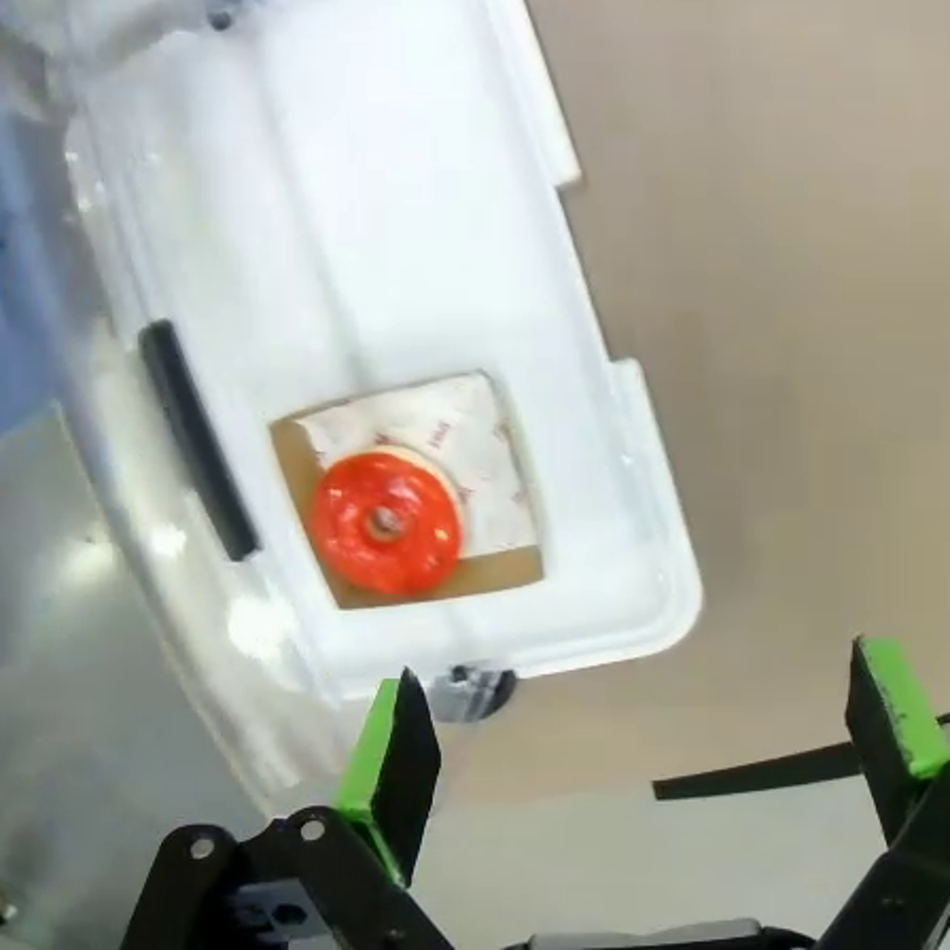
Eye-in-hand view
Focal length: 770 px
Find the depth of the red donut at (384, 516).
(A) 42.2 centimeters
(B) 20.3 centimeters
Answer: (A)
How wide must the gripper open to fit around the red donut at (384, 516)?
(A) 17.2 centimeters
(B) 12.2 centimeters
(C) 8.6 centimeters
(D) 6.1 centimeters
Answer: (C)
